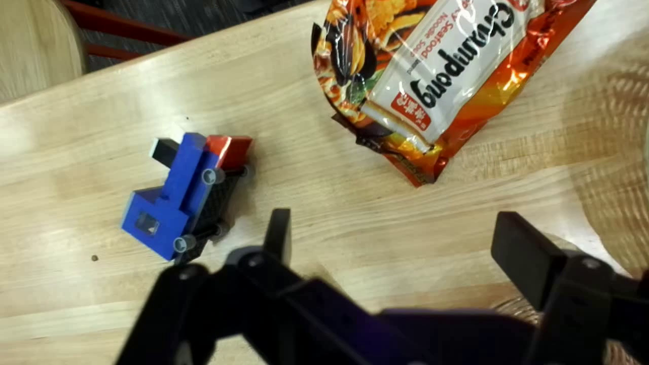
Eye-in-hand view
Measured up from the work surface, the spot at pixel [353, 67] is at 4 centimetres.
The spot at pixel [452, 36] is 4 centimetres above the work surface.
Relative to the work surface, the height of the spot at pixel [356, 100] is 4 centimetres.
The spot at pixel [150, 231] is 5 centimetres above the work surface.
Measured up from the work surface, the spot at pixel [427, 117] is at 4 centimetres.
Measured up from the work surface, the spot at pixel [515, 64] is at 4 centimetres.
